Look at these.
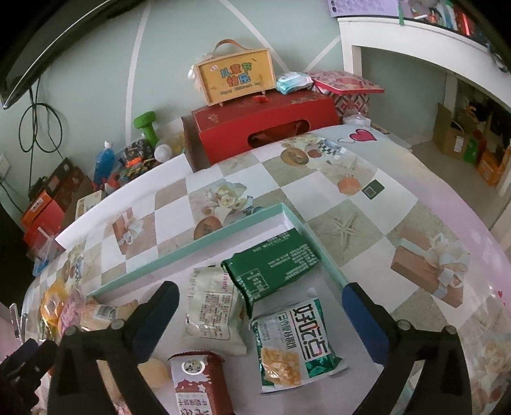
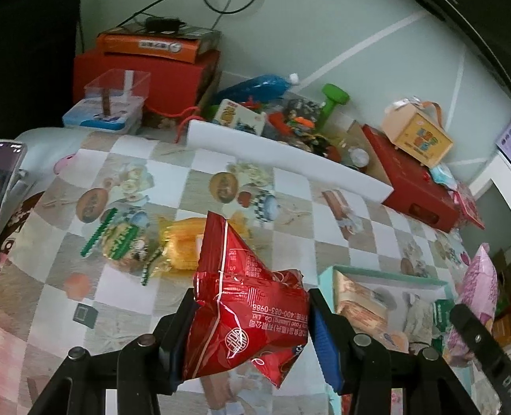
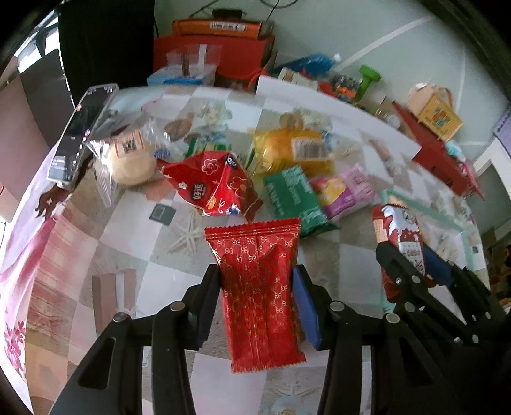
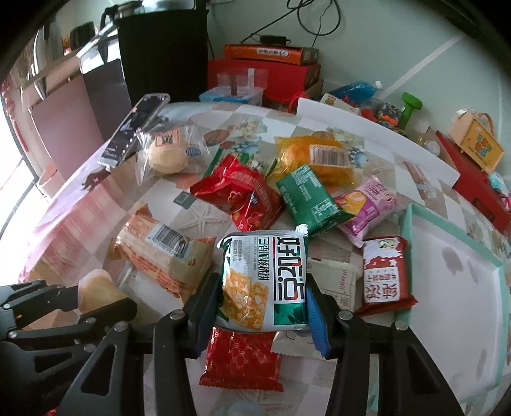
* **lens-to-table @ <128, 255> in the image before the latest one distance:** 15.3 cm
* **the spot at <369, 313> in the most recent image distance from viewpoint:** 13.0 cm
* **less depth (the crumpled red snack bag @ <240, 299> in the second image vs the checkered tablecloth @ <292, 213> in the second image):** the crumpled red snack bag
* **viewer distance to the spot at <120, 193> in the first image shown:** 30.6 cm
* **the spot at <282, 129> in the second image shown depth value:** 51.1 cm
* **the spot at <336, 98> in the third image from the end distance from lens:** 55.3 cm
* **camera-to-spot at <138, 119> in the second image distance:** 42.8 cm
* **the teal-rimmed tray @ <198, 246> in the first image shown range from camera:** 19.7 cm
